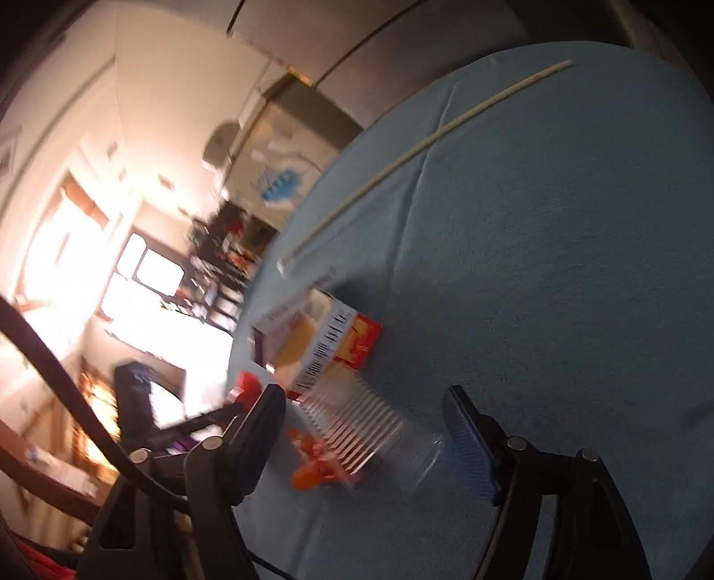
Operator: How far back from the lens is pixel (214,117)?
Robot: roughly 155.3 cm
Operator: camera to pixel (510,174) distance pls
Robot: roughly 17.5 cm
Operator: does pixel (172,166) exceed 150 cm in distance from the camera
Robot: yes
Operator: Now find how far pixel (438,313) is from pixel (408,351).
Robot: roughly 3.3 cm
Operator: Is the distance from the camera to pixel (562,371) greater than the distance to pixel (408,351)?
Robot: no
